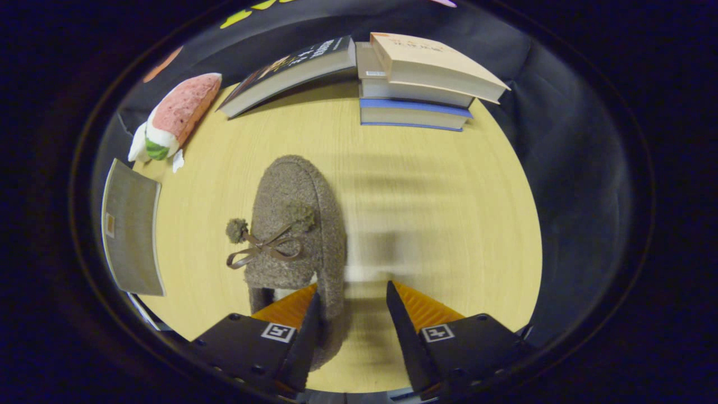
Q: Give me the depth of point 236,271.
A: 15.7cm
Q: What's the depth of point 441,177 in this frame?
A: 20.0cm
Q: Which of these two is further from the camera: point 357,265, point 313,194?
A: point 357,265
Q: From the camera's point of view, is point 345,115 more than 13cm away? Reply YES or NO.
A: YES
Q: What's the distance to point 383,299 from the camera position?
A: 15.3cm
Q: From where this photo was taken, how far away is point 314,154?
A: 20.9cm
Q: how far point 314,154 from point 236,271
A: 19.0cm
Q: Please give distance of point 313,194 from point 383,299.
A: 12.9cm
